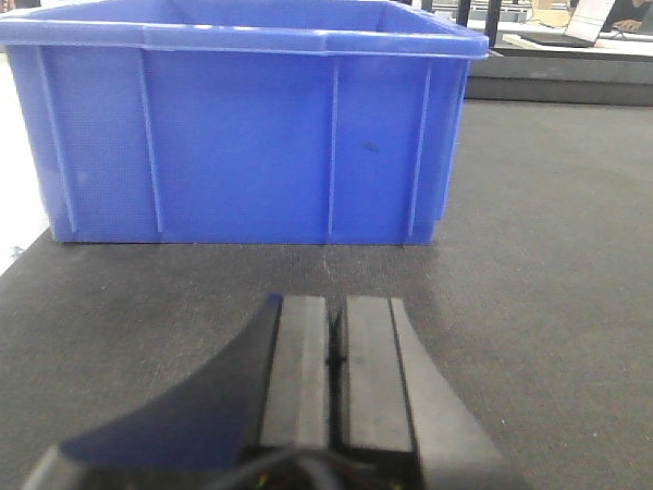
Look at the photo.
depth of the bin at column 248, row 133
Tell me briefly.
It's about 39.4 centimeters away.
please estimate depth for the spot at pixel column 62, row 48
Tell me briefly.
Looks like 35.2 centimeters.
The spot at pixel column 183, row 351 and the bin at column 248, row 133: distance? Tell me briefly.
Straight line: 16.4 centimeters.
